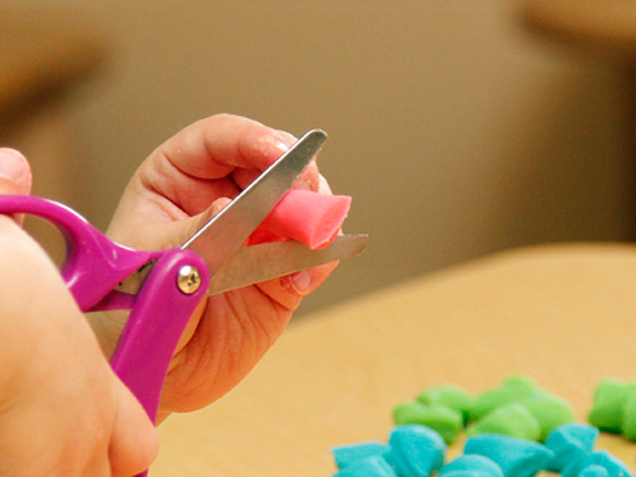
* **the teal playdough piece at column 511, row 456 camera distance:** 648 millimeters
* **distance the scissors at column 162, row 282 to the teal playdough piece at column 511, row 456:** 179 millimeters
* **the scissors at column 162, row 282 camera range:** 513 millimeters
